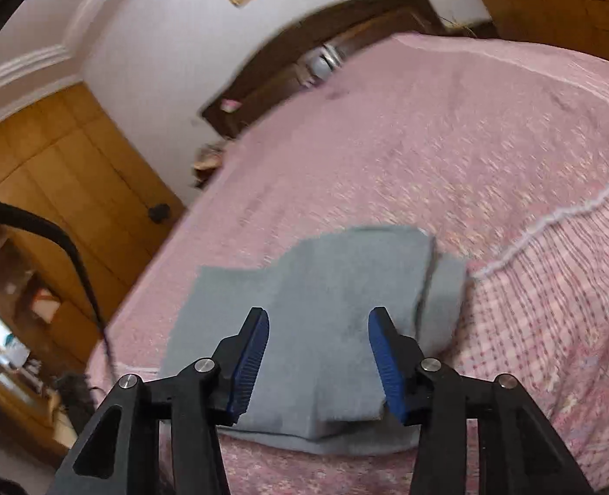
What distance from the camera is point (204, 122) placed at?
85.28 inches

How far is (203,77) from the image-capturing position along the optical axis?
1.897 m

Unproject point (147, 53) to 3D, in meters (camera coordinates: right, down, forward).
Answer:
(-1.502, -1.820, 1.718)

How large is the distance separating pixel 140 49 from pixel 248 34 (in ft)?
3.692

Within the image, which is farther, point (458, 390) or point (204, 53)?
point (204, 53)

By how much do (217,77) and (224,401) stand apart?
248.5cm

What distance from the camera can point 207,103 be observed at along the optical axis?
2052mm

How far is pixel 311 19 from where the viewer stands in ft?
4.957

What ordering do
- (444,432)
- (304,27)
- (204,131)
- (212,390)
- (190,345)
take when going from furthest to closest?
(204,131), (304,27), (190,345), (212,390), (444,432)

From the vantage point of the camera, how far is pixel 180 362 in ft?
0.778

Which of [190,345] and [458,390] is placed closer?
[458,390]

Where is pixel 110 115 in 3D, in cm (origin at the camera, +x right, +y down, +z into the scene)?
(-214.3, -143.8, 211.3)

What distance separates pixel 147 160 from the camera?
2451 mm

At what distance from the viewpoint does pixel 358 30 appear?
1.528 metres

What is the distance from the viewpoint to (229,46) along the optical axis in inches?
67.77

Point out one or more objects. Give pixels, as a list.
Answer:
- yellow wooden wardrobe (71,161)
- pants (319,301)

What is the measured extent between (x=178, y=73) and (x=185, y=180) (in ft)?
3.677

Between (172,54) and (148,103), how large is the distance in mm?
564
